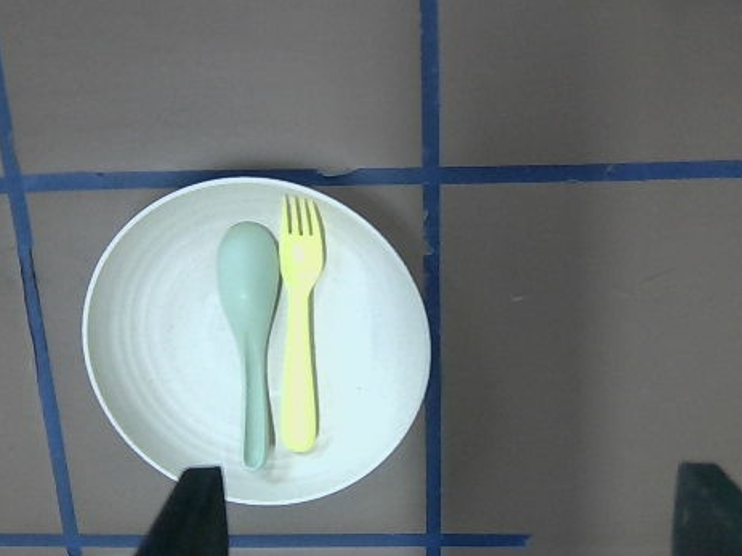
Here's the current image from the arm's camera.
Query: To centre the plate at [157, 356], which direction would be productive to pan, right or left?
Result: left
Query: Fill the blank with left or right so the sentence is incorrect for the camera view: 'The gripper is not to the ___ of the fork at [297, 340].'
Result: right
